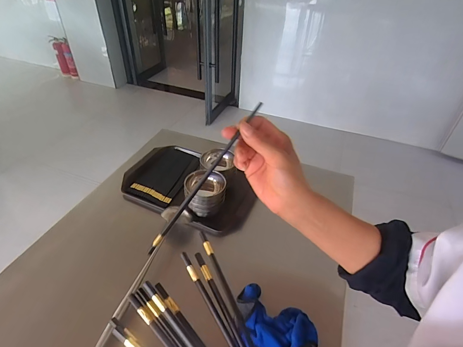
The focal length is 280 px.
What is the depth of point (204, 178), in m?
0.378
